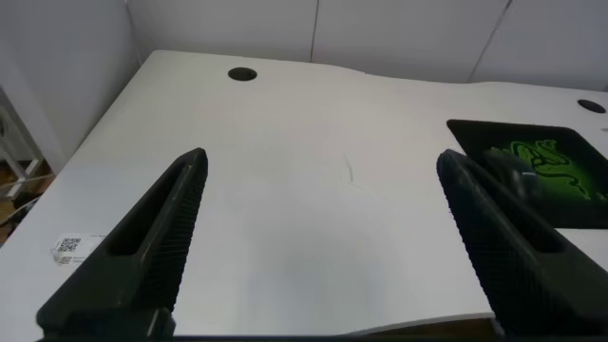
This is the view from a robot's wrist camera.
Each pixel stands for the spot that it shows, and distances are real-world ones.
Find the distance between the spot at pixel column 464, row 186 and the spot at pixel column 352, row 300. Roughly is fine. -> Around 25 cm
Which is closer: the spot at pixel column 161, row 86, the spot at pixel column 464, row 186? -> The spot at pixel column 464, row 186
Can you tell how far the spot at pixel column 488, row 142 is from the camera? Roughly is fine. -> Around 55 cm
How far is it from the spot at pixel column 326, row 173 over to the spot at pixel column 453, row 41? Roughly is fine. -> Around 51 cm
